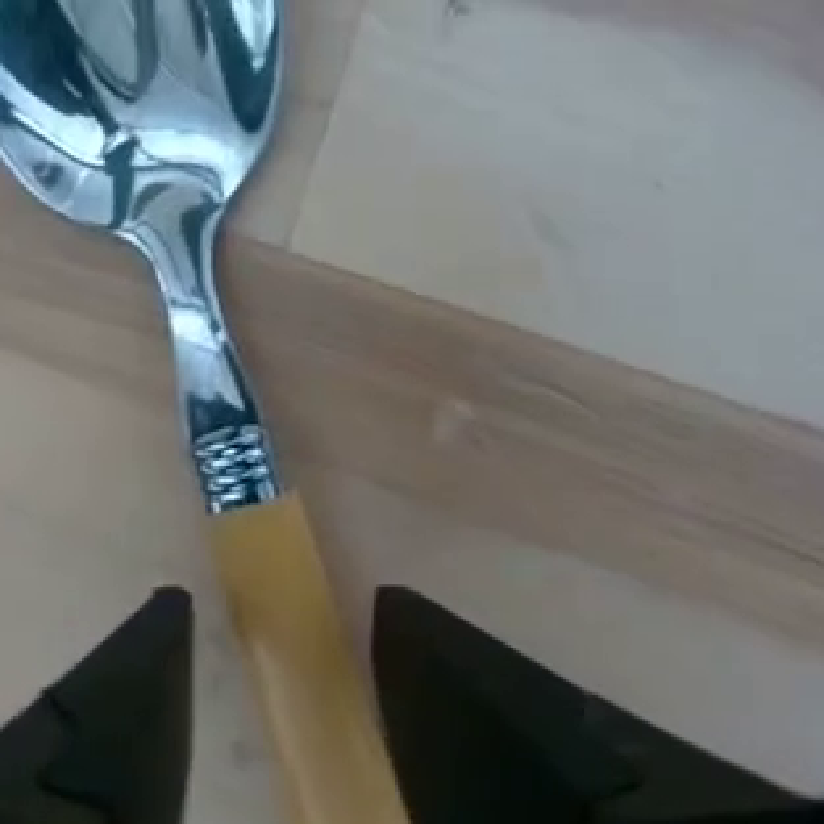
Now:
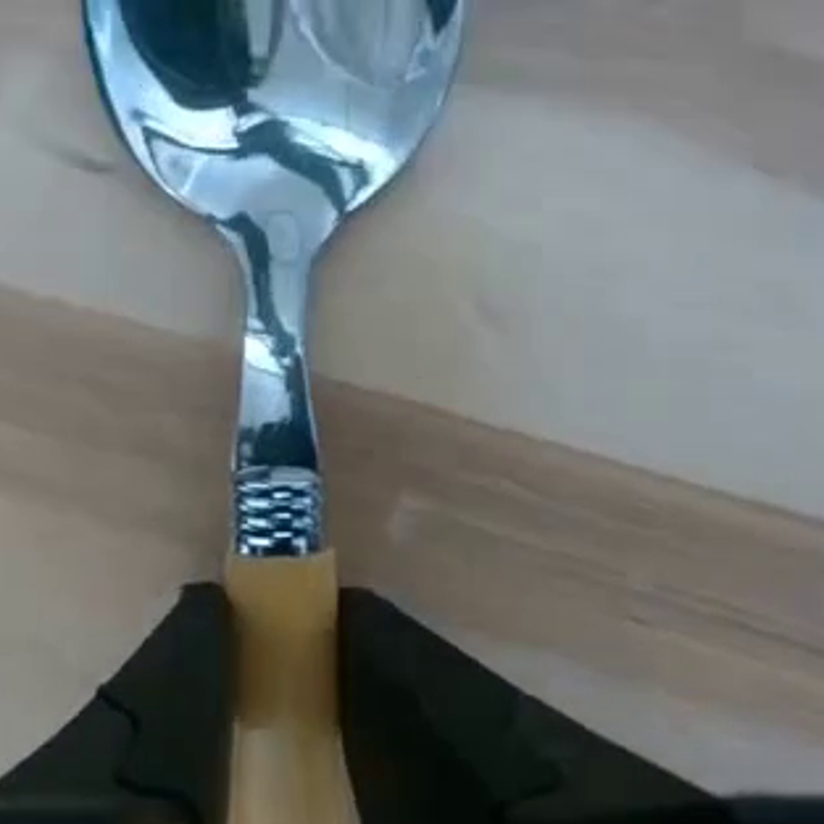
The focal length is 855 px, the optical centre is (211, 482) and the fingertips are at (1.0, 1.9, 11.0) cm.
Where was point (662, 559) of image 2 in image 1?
[702, 475]
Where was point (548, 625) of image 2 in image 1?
[591, 533]
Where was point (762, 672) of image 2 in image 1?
[805, 591]
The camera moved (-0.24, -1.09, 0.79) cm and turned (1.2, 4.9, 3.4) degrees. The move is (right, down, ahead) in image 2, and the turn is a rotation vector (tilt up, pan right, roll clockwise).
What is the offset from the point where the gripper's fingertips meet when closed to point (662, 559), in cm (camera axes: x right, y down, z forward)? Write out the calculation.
In image 1: (702, 475)
Lens distortion: small
With the camera's turn undone = (702, 475) rotated by (-1.2, -4.9, -3.4) degrees = (608, 467)
Parallax in y = 467 − 559 = -92 px
Pixels from centre = 467 − 482 = -15 px
Depth = (focal length × move down − pixels from centre × move ahead) ÷ parallax = (855 × (-1.09) − (-15) × 0.79) ÷ (-92) = (-931.95 − (-11.85)) ÷ (-92) = -920.1 ÷ (-92) = 10.0 cm
Right of the camera = (x − centre x) × depth ÷ focal length = (662 − 211) × 10.0 ÷ 855 = 5.3 cm
Down from the camera = (y − centre y) × depth ÷ focal length = (559 − 482) × 10.0 ÷ 855 = 0.9 cm
From the fingertips = (right, down, depth) − fingertips = (5.3, 0.9, 10.0) − (1.0, 1.9, 11.0) = (4.3, -1.0, -1.0) cm
Between the fingers? maybe
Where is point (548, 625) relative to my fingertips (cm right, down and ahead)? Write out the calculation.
In image 1: (591, 533)
Lens distortion: small
With the camera's turn undone = (591, 533) rotated by (-1.2, -4.9, -3.4) degrees = (510, 529)
Parallax in y = 529 − 625 = -96 px
Pixels from centre = 529 − 482 = 47 px
Depth = (focal length × move down − pixels from centre × move ahead) ÷ parallax = (855 × (-1.09) − 47 × 0.79) ÷ (-96) = (-931.95 − 37.13) ÷ (-96) = -969.08 ÷ (-96) = 10.1 cm
Right of the camera = (x − centre x) × depth ÷ focal length = (548 − 211) × 10.1 ÷ 855 = 4.0 cm
Down from the camera = (y − centre y) × depth ÷ focal length = (625 − 482) × 10.1 ÷ 855 = 1.7 cm
From the fingertips = (right, down, depth) − fingertips = (4.0, 1.7, 10.1) − (1.0, 1.9, 11.0) = (3.0, -0.2, -0.9) cm
Between the fingers? maybe
